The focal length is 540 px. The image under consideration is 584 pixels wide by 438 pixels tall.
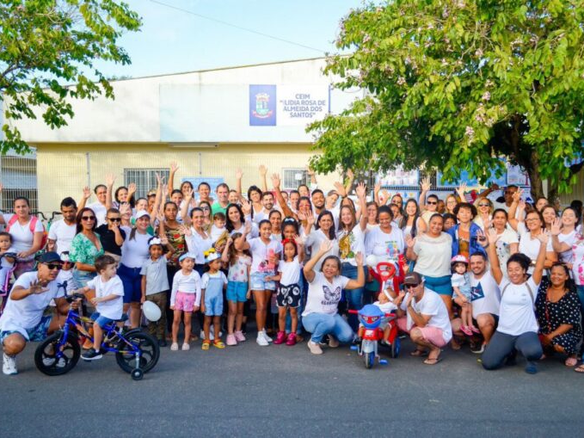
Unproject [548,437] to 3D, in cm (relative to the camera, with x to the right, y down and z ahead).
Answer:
(199, 170, 419)

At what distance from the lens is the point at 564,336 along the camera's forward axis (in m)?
6.02

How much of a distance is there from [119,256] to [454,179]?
5391 millimetres

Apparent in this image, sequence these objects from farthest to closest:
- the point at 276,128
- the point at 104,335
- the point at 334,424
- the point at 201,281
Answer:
the point at 276,128
the point at 201,281
the point at 104,335
the point at 334,424

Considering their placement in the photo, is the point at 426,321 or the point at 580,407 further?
the point at 426,321

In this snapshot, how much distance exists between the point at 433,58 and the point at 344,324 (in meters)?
4.52

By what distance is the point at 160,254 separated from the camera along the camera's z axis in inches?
279

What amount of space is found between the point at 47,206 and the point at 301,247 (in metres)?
14.0

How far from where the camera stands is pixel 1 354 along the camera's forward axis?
6438 mm

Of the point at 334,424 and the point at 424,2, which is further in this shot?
the point at 424,2

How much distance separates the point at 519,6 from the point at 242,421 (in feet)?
21.9

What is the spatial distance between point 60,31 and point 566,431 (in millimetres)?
9395

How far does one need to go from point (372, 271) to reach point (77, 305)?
3.66 meters

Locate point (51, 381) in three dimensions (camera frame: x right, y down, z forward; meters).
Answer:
(-2.43, 1.64, 5.49)

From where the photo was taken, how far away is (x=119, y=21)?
999cm

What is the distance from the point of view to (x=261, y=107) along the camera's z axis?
17918 mm

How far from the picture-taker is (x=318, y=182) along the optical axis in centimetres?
1782

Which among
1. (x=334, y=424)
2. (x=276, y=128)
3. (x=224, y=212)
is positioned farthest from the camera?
(x=276, y=128)

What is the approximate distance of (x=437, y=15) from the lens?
8.76 m

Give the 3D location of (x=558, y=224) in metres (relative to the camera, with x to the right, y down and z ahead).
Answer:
(3.14, 0.06, 6.35)

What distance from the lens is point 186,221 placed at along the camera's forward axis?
7.79 m

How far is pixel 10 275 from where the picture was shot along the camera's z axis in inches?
279

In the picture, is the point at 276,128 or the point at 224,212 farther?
the point at 276,128
